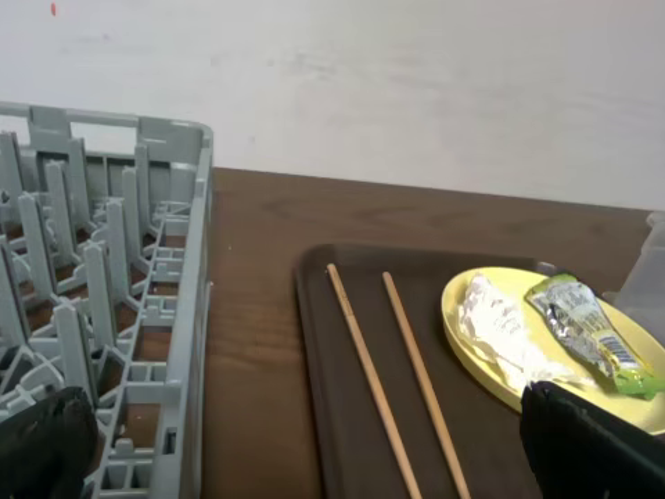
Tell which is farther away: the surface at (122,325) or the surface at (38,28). surface at (38,28)
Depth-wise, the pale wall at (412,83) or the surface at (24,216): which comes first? surface at (24,216)
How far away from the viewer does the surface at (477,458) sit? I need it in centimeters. 28.1
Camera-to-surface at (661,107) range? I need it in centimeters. 64.1
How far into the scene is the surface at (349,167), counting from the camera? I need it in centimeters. 62.0
